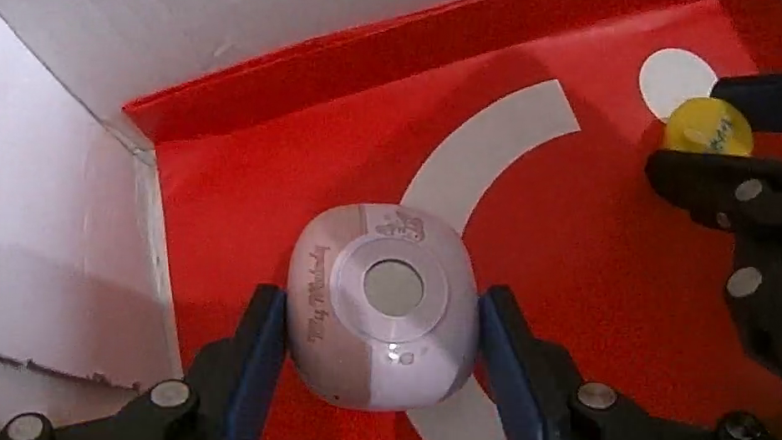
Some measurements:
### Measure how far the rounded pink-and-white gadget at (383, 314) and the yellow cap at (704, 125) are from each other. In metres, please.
about 0.111 m

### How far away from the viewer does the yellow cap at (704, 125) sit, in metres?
about 0.134 m

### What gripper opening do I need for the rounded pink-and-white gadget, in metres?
about 0.042 m

